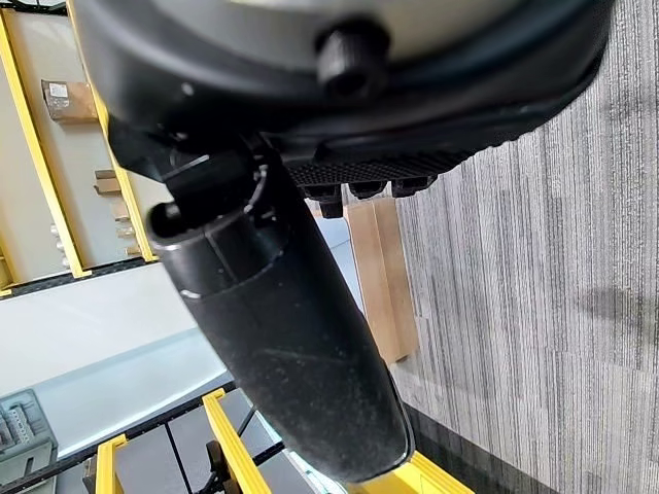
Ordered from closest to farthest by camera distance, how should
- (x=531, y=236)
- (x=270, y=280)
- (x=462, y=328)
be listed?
1. (x=270, y=280)
2. (x=531, y=236)
3. (x=462, y=328)

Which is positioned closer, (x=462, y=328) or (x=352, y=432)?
(x=352, y=432)

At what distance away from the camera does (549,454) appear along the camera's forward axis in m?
0.69

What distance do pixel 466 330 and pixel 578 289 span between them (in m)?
0.28

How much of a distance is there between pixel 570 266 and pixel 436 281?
31.3 cm

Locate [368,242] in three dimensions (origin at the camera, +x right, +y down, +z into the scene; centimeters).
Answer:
(11.0, -3.6, 84.0)

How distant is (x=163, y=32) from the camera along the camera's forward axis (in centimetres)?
4.1

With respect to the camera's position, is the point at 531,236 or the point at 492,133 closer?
the point at 492,133

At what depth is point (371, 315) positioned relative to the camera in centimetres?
85.6

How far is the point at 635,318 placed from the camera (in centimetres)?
49.6

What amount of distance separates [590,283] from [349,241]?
0.49 metres

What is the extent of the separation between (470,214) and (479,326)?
27.8 centimetres

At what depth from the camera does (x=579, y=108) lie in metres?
0.48

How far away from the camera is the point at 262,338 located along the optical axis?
0.06 metres

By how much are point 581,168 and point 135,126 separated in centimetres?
64.3

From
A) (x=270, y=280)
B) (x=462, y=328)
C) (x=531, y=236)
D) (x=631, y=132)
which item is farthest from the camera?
(x=462, y=328)

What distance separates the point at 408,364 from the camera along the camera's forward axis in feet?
3.41

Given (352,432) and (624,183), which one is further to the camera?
(624,183)

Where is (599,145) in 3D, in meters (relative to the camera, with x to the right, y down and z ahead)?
(0.420, -0.169, 0.476)

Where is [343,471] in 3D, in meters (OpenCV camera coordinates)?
(0.004, 0.052, 0.074)

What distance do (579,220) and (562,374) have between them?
317 millimetres

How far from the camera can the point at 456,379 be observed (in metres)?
0.87

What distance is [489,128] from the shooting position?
59 millimetres
